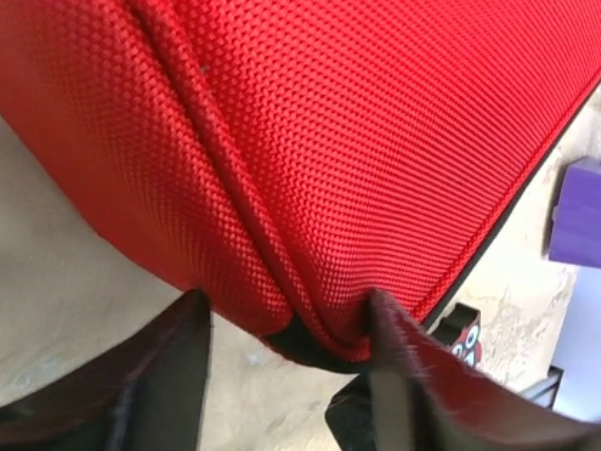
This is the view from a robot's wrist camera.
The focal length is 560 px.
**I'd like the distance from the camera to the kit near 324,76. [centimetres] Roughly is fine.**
10

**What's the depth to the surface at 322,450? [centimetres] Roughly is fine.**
33

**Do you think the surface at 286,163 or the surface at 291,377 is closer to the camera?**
surface at 286,163

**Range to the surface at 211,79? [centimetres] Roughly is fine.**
9

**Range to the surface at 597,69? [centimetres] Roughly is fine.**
19

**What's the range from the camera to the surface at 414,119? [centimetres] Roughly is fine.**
12

